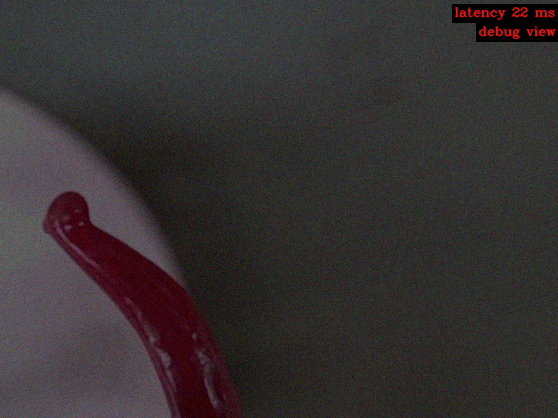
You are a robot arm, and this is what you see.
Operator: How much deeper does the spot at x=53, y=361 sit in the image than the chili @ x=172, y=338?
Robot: 3.0 in
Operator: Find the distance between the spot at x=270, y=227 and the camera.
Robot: 8.7 in
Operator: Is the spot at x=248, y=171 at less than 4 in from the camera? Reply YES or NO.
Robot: NO
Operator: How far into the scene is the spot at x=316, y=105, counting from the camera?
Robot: 8.5 in
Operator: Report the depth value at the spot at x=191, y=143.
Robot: 8.2 in
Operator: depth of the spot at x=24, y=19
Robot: 7.5 in
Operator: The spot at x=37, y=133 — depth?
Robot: 7.1 in
